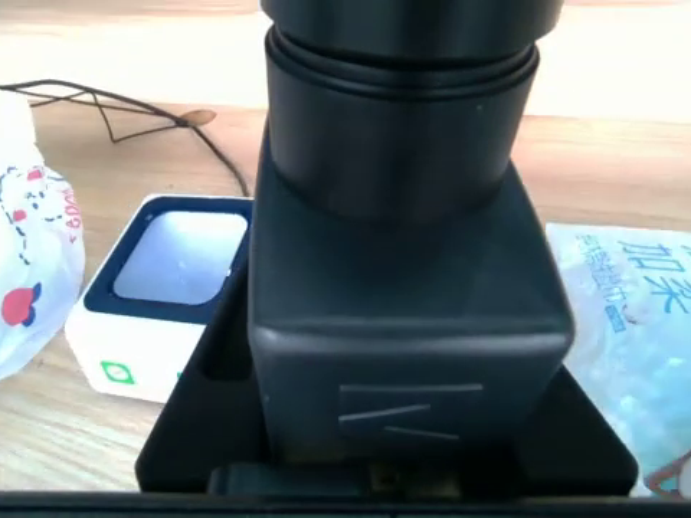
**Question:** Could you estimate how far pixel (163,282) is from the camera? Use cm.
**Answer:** 24.1

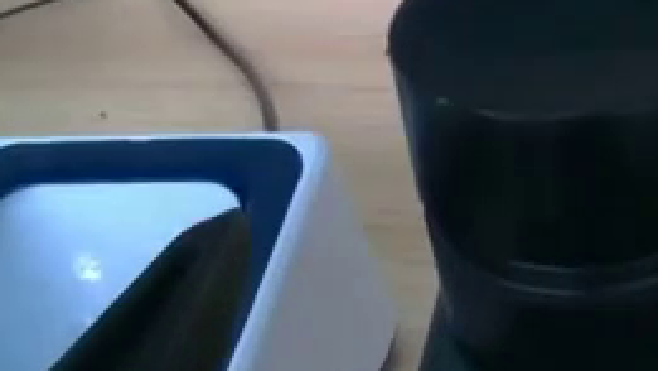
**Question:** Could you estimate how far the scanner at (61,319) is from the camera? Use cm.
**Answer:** 17.1

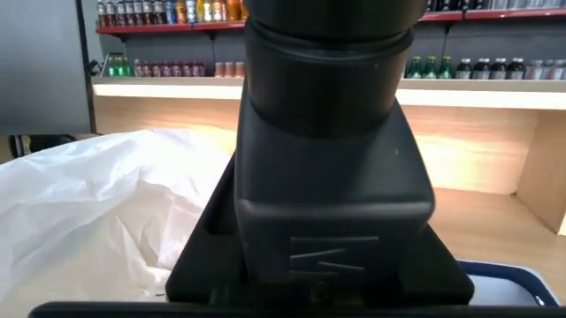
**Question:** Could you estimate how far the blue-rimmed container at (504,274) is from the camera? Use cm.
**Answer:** 21.1

